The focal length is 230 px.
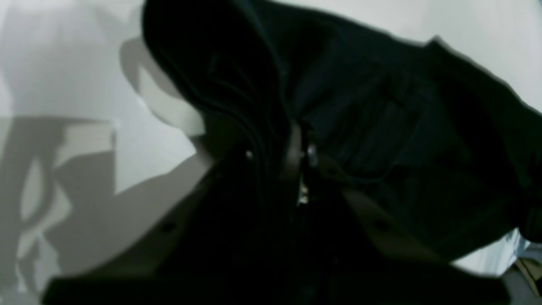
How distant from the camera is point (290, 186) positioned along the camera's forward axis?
0.10 meters

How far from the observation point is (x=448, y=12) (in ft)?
0.64

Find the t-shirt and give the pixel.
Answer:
(380, 115)
